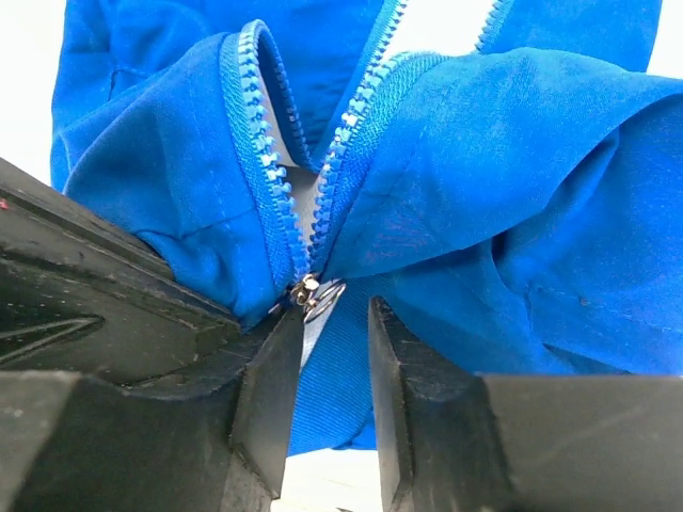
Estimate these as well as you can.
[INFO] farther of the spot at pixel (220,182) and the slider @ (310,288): The slider @ (310,288)
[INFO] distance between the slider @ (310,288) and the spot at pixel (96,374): 0.055 metres
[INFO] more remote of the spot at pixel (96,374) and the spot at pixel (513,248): The spot at pixel (513,248)
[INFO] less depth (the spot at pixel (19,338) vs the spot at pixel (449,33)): The spot at pixel (19,338)
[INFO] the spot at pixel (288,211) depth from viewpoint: 0.099 metres
